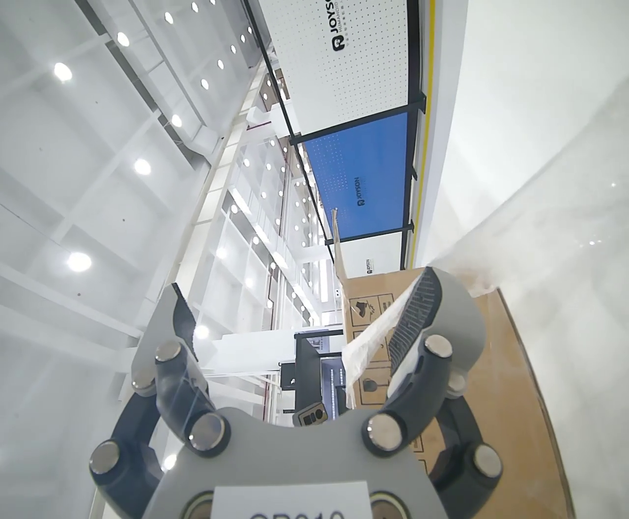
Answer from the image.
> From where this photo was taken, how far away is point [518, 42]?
5.4 inches
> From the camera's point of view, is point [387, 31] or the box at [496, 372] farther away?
Point [387, 31]
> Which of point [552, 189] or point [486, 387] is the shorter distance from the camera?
Point [552, 189]
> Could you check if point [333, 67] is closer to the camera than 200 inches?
Yes
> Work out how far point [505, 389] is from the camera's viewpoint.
7.4 inches
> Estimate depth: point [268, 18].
62.4 inches
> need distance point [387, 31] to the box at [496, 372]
89.2 inches
